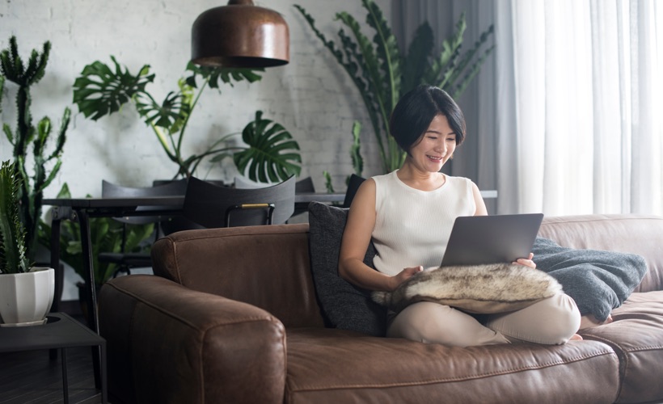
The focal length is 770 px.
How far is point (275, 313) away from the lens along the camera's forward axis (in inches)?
87.6

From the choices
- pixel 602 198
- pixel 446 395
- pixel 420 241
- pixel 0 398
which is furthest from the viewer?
pixel 602 198

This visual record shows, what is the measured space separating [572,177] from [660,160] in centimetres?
64

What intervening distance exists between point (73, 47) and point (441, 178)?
3272mm

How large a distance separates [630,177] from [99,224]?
9.85 feet

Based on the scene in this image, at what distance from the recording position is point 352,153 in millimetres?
5223

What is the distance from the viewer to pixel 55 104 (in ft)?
15.8

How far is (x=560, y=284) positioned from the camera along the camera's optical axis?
2.10 m

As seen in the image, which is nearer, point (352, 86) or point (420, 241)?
point (420, 241)

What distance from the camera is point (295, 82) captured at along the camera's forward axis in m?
5.61

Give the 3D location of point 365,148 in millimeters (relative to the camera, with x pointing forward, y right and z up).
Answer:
(5902, 263, 411)

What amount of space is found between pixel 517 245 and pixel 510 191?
2903mm

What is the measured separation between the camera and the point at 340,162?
5.76m

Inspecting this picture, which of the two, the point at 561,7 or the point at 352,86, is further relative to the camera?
the point at 352,86

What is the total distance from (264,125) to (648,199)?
7.87 feet

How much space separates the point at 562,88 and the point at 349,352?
3.13 metres

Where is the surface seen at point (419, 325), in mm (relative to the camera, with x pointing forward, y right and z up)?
(1958, 222, -313)

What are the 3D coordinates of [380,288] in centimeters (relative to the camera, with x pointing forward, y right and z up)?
(211, 13, -24)

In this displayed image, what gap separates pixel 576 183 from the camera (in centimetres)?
437

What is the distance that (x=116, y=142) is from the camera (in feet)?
16.4

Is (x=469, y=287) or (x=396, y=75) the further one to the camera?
(x=396, y=75)

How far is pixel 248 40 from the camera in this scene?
319 centimetres

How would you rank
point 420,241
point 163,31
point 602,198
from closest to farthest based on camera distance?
point 420,241 → point 602,198 → point 163,31
